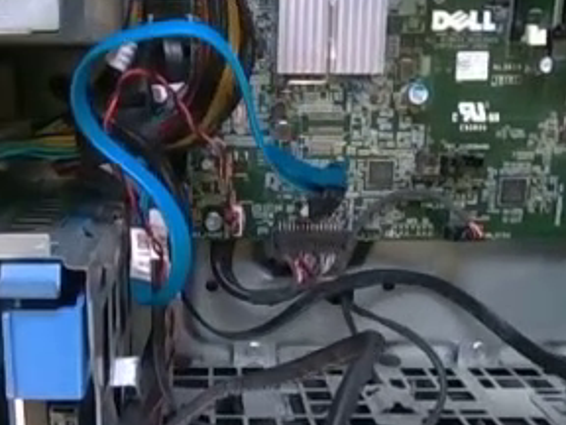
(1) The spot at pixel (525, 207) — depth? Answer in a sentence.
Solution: From the viewpoint of this photo, the spot at pixel (525, 207) is 35.5 centimetres away.
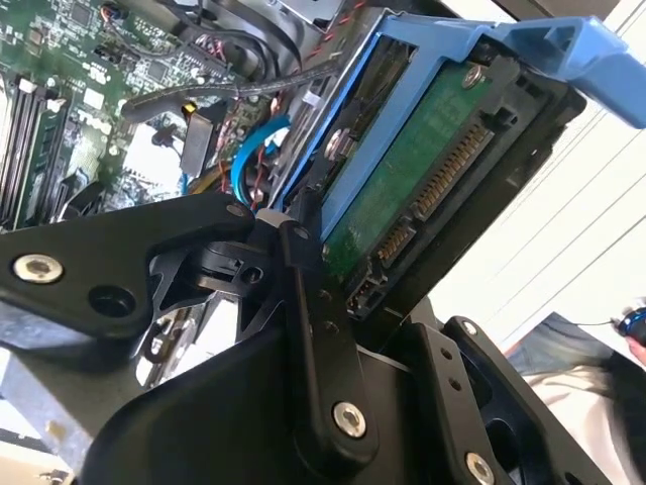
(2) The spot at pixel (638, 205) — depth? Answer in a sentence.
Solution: From the viewpoint of this photo, the spot at pixel (638, 205) is 38.6 centimetres away.
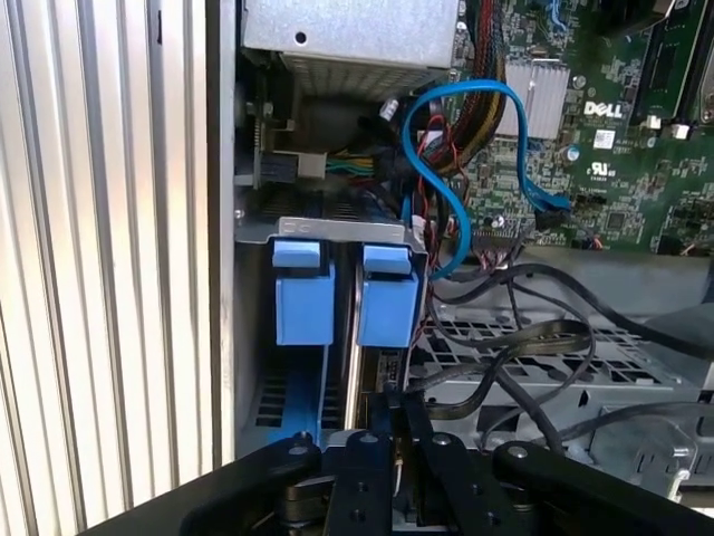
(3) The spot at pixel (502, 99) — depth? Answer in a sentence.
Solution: From the viewpoint of this photo, the spot at pixel (502, 99) is 21.3 centimetres away.
